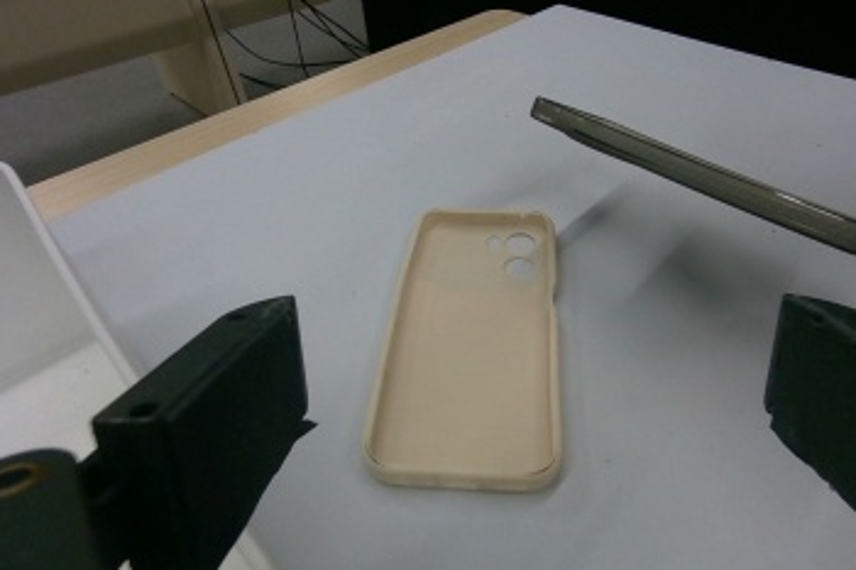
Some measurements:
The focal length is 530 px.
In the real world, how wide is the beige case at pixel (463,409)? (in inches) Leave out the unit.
3.3

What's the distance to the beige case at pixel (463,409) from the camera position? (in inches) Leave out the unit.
9.3

